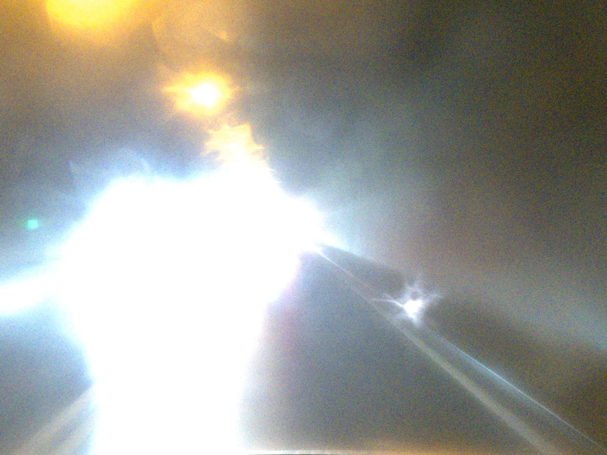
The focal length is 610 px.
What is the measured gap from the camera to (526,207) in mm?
9023

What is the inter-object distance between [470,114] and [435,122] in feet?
6.65

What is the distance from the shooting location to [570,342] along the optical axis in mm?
7093

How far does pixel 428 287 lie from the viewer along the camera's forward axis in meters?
13.1

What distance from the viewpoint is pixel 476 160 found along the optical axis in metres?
11.3

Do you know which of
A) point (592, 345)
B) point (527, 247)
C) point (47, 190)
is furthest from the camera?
point (47, 190)

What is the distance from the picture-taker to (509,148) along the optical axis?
9.63 metres

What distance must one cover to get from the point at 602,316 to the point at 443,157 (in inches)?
284

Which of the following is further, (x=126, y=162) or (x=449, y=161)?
(x=126, y=162)

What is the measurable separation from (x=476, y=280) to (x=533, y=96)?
11.7 feet

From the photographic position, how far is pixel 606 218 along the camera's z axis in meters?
6.85

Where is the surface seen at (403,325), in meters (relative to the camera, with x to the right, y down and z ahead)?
(1.54, 1.43, 9.44)

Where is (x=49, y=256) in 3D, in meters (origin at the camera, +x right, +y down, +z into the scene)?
(-10.20, 1.11, 24.51)

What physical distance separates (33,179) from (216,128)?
7167 millimetres

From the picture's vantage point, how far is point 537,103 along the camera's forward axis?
872 cm

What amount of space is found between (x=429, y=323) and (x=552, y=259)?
6.03 feet

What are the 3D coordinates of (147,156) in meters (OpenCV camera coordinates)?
(-9.03, -3.91, 35.32)

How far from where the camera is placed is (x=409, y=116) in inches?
612

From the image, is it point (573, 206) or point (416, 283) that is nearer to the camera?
point (573, 206)

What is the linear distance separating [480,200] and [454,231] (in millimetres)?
1498

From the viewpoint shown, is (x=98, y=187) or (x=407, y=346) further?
(x=98, y=187)

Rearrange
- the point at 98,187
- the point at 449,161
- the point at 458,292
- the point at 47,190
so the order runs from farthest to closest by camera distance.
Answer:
the point at 98,187
the point at 47,190
the point at 449,161
the point at 458,292

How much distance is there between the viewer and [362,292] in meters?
13.8
